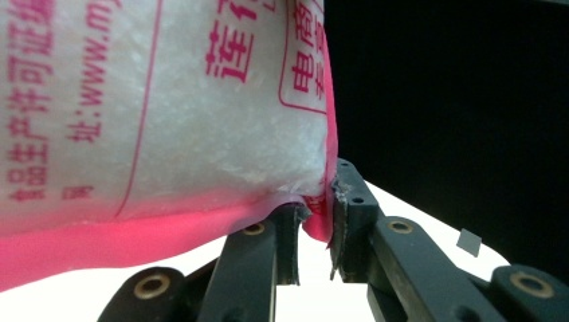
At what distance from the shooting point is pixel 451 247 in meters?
0.268

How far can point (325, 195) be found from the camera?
8.7cm

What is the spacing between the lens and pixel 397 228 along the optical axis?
0.072 m

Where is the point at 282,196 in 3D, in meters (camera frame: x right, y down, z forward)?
(-0.001, 0.009, 0.077)

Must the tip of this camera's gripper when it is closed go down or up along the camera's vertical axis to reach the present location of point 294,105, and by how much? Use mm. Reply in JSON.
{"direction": "up", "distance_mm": 20}

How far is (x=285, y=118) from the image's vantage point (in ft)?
0.217

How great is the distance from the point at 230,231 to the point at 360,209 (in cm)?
3.4

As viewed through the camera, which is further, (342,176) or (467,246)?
(467,246)

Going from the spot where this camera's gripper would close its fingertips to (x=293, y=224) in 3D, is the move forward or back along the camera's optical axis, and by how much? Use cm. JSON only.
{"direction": "back", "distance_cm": 3.4}

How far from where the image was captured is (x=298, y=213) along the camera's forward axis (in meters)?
0.081

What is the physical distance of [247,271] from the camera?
0.187 ft

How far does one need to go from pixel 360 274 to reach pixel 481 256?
25.0 centimetres

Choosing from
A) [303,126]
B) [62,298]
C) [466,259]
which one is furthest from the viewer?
[466,259]

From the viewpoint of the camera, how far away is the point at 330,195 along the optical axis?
85 mm

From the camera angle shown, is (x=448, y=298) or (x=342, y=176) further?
(x=342, y=176)

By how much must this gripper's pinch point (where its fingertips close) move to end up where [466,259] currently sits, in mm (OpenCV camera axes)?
(152, 80, 144)

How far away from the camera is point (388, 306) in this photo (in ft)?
0.225

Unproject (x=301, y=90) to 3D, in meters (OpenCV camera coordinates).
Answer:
(0.004, -0.016, 0.066)

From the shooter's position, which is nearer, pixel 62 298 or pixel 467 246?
pixel 62 298

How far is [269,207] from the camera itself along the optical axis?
0.248 feet

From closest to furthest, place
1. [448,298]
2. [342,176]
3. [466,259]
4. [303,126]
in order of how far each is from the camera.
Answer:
[448,298] → [303,126] → [342,176] → [466,259]

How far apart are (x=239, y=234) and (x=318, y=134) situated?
0.032 meters

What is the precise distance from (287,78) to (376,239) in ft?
0.144

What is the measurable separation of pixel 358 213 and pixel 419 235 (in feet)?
0.049

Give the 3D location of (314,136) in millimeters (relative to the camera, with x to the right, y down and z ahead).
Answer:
(8, -6, 74)

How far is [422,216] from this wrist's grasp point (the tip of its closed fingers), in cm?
23.7

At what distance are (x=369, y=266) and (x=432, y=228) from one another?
0.806 feet
